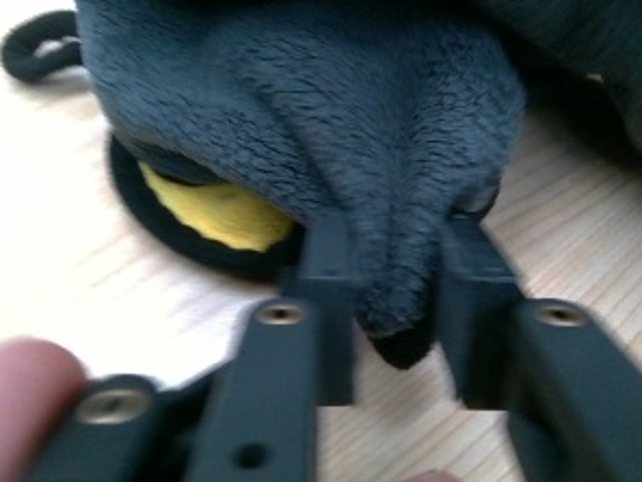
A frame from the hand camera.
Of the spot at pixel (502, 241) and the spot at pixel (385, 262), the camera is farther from the spot at pixel (502, 241).
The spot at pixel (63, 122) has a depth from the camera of 6 inches.
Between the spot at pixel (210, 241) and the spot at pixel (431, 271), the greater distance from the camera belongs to the spot at pixel (210, 241).
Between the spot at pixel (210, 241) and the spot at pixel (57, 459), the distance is 3 inches.
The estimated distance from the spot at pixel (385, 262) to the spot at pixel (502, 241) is 3 inches.
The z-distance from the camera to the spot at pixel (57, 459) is 2 inches.
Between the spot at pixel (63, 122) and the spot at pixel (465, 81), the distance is 5 inches.
